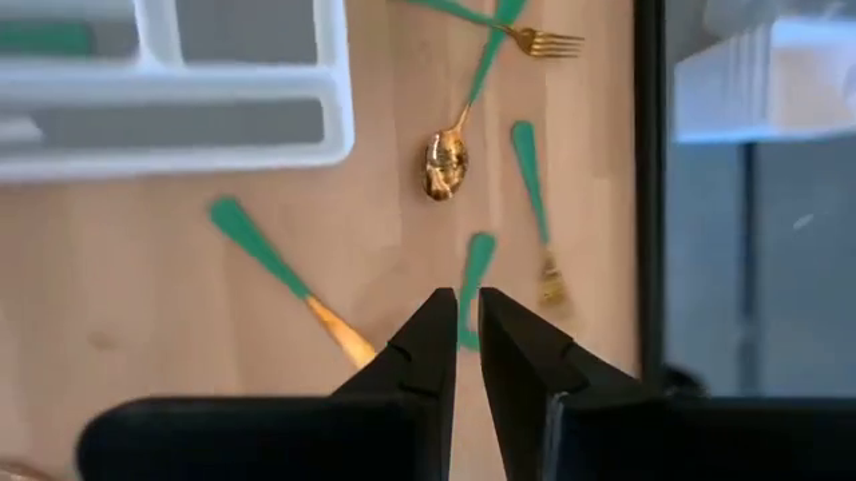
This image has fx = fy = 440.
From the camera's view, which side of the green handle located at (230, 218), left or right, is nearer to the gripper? right
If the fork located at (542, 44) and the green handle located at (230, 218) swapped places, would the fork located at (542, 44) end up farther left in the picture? yes
